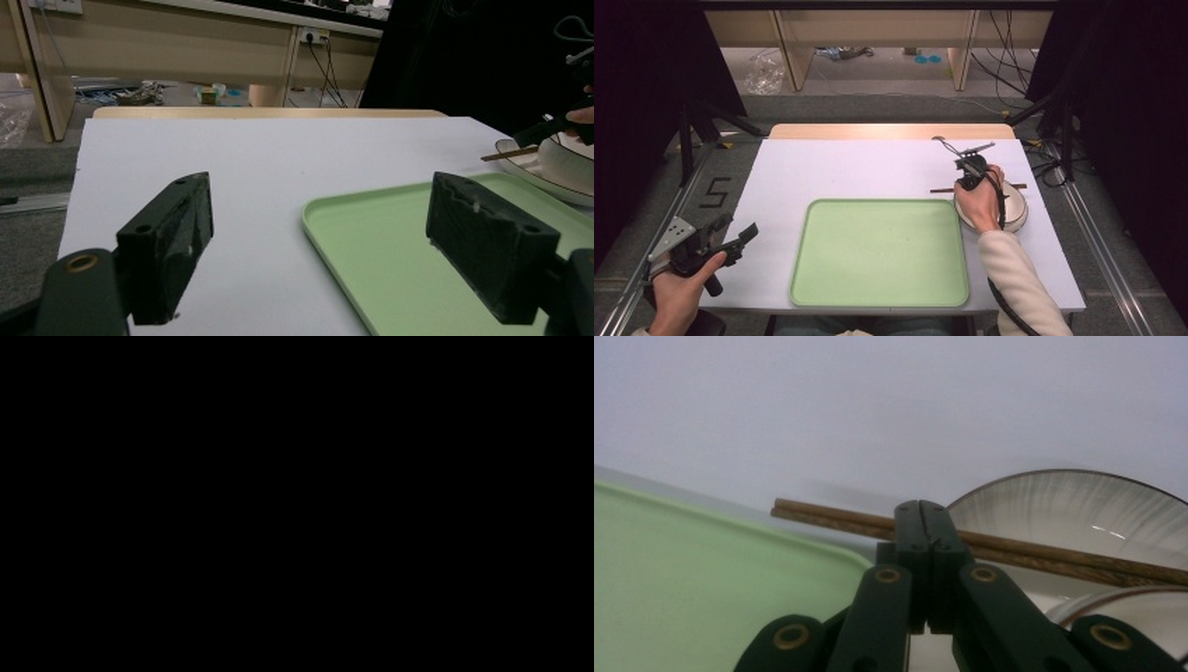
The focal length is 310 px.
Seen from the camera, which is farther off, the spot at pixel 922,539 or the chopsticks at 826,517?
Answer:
chopsticks at 826,517
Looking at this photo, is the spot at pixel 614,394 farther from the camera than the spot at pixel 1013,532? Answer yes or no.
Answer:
yes
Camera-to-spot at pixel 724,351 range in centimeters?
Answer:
20.5
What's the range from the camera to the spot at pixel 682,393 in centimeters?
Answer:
19.8
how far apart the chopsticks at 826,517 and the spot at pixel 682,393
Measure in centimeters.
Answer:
13.7
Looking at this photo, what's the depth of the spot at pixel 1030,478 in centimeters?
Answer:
14.8
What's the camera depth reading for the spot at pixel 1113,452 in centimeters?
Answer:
16.4
